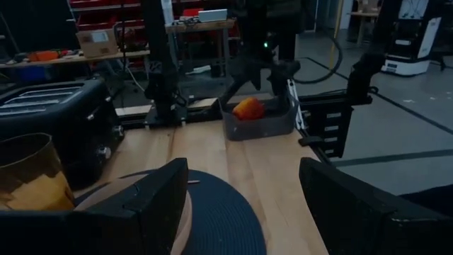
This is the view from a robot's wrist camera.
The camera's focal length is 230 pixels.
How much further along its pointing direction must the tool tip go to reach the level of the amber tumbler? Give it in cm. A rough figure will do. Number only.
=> 17
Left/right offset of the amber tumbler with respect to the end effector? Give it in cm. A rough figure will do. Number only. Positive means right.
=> -28
